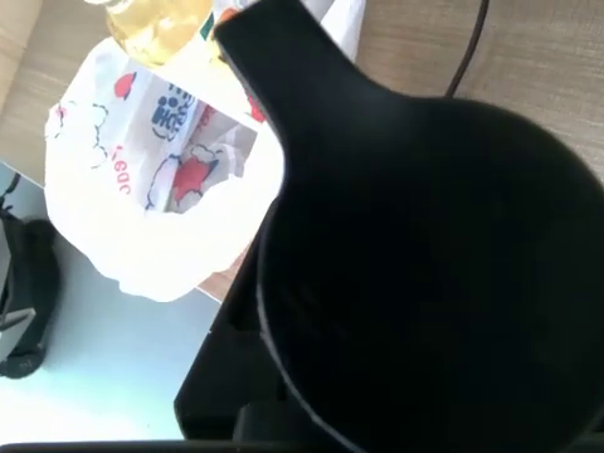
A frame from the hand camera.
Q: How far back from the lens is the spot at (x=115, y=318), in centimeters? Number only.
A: 149.8
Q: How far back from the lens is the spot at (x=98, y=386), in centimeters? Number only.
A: 147.1
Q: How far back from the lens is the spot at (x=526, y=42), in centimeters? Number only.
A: 25.0
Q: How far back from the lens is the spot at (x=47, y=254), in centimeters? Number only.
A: 164.1
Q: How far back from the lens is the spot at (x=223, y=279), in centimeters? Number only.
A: 35.1
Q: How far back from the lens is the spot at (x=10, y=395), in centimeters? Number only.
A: 171.4
